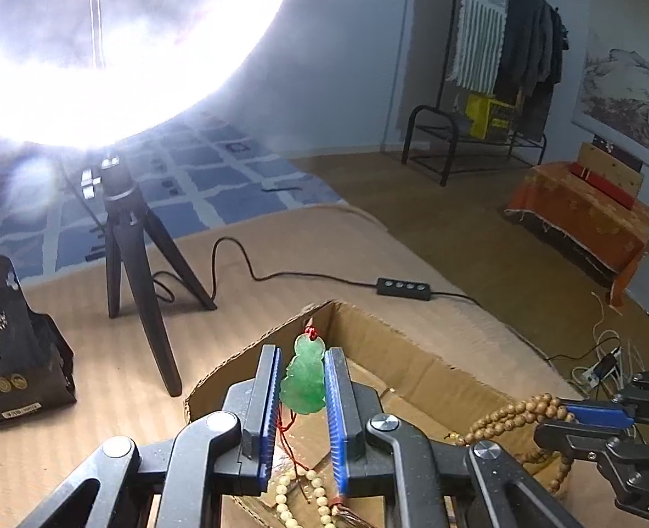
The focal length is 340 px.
Are the camera and pixel (80,32) separated by more than 10 inches?
Answer: nope
Find the depth of pixel (186,3). A rough figure will do. Reply in plain English.
Answer: The distance from the camera to pixel (186,3) is 6 inches.
Which is further into the scene, pixel (283,223) or pixel (386,454)? Reply in plain English.
Answer: Comparing pixel (283,223) with pixel (386,454), the object at greater depth is pixel (283,223).
What's the camera's distance to pixel (330,78)? A rough figure will do. Reply in plain English.
Answer: The distance between the lens and pixel (330,78) is 63 inches.
how far between pixel (386,454) and pixel (330,78)
A rough figure will do. Reply in plain English.
Answer: distance from pixel (386,454) to pixel (330,78) is roughly 73 inches
Work out how far pixel (186,3) is from pixel (283,223). A rough figure will do. Reply in plain English.
Answer: Pixel (186,3) and pixel (283,223) sit about 15 inches from each other.
distance from camera to pixel (518,68)? A rough figure will do. Reply in plain English.
Answer: The z-distance from the camera to pixel (518,68) is 62 inches.
